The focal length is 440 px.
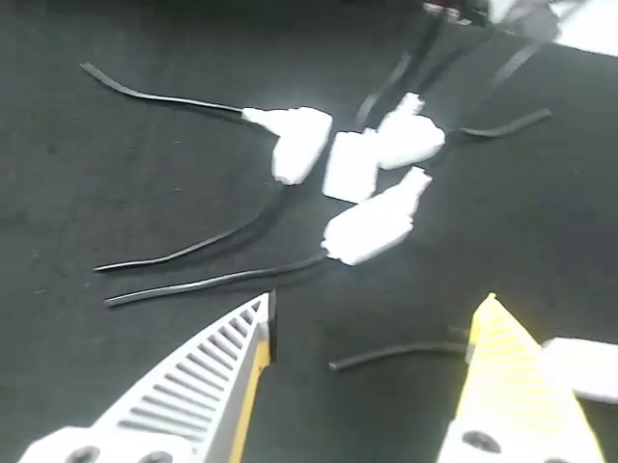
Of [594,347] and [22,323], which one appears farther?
[594,347]

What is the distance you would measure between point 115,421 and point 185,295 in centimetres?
18.5

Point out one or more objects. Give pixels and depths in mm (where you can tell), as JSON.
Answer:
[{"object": "cords", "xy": [184, 253]}, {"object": "loose plugs", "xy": [376, 225], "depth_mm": 282}]

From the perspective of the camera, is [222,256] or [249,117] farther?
[249,117]

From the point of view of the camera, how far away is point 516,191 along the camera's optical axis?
345mm

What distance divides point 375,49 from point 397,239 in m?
0.195

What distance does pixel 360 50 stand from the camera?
0.389 meters

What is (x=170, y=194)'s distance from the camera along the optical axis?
0.946 ft

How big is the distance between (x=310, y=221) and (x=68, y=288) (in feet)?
0.499

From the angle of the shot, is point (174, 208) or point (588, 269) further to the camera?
point (588, 269)

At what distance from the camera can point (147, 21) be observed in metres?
0.358

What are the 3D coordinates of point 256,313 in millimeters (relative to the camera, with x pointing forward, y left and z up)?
(113, 11, -23)

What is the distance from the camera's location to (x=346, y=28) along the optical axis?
400 mm

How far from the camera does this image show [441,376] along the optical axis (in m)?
0.265

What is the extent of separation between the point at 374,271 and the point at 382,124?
5.08 inches

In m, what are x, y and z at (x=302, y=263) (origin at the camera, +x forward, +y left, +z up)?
(0.282, -0.003, -0.024)

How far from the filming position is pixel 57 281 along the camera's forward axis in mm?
251

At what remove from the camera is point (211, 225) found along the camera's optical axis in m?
0.283
